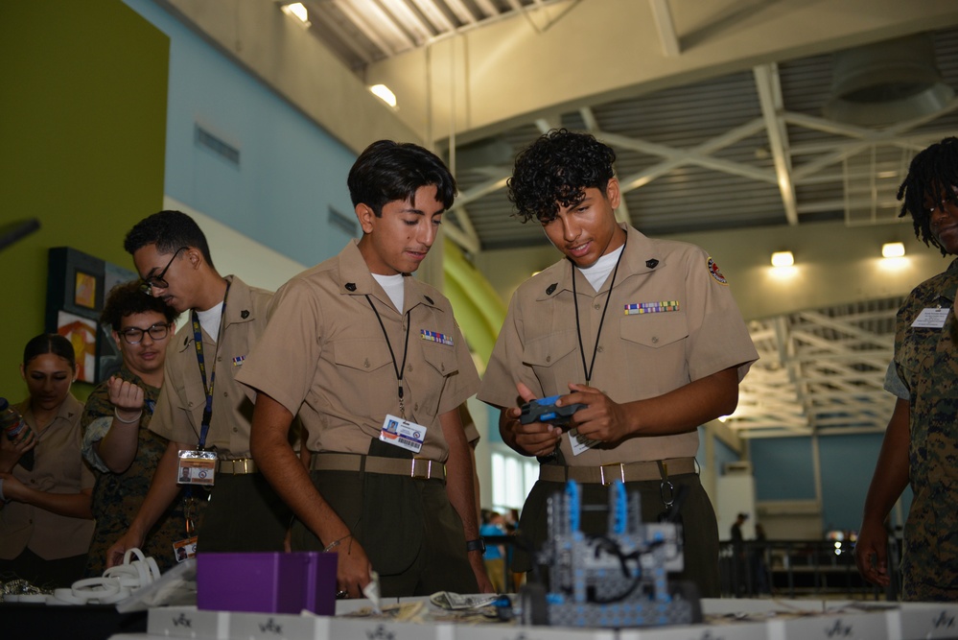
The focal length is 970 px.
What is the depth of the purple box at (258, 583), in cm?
154.4
